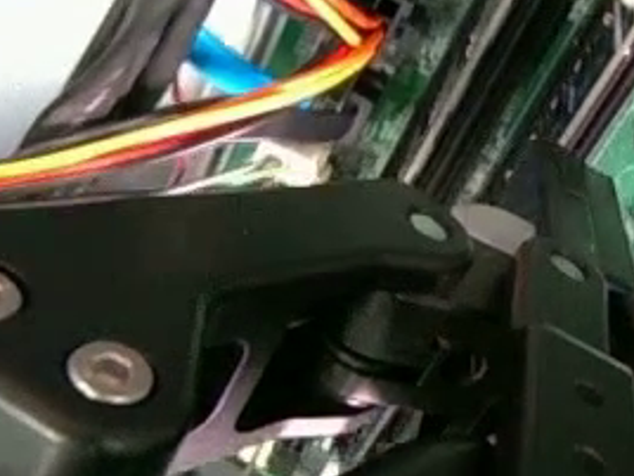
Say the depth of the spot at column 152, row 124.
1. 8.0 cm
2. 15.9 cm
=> 2
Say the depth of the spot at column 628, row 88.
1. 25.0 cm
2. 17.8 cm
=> 2
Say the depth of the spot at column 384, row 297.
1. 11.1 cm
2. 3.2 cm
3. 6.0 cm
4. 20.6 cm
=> 1
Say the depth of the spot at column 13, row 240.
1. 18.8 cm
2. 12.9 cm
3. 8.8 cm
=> 3
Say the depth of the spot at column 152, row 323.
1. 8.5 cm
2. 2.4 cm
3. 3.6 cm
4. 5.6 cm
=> 1
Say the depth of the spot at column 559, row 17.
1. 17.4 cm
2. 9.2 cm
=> 1
